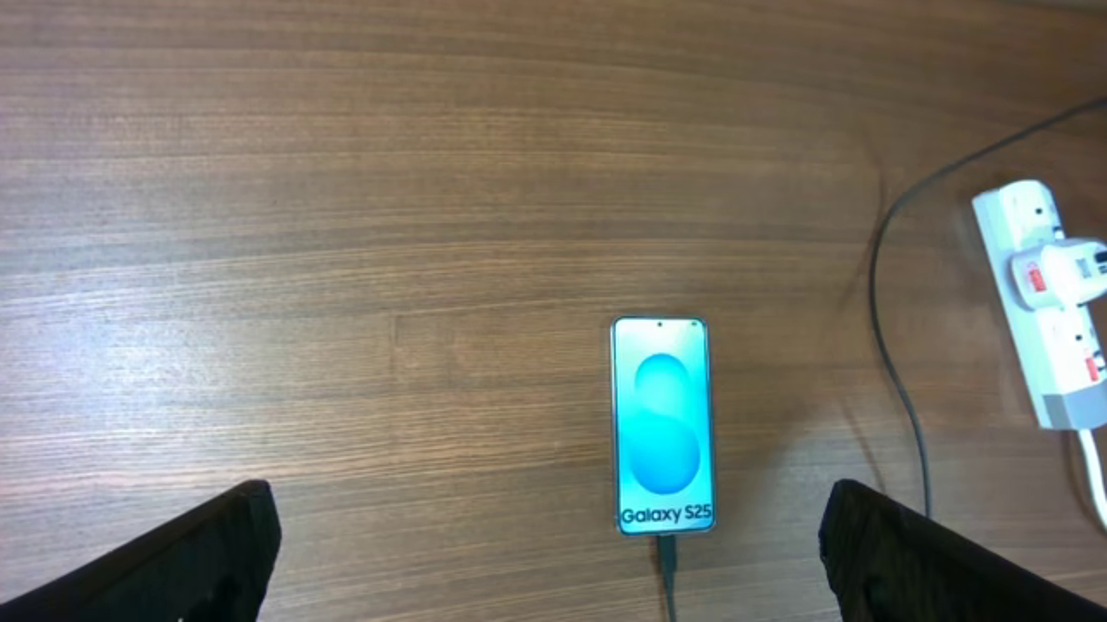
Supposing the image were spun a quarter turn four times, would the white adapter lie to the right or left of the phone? right
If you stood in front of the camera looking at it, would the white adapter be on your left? yes
